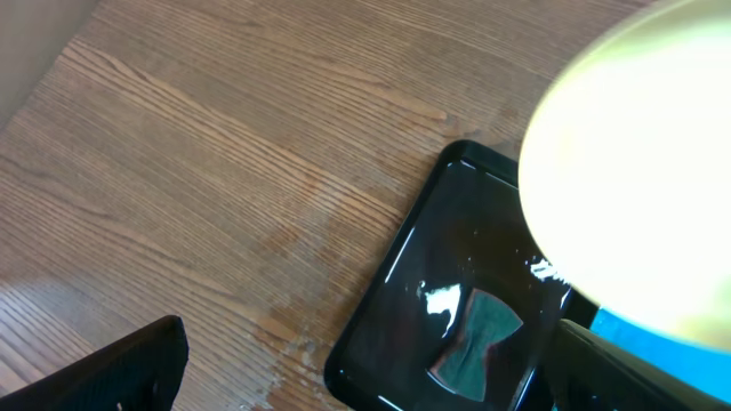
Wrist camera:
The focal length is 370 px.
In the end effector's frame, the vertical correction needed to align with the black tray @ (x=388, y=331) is 20.2 cm down.
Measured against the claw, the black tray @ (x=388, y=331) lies right.
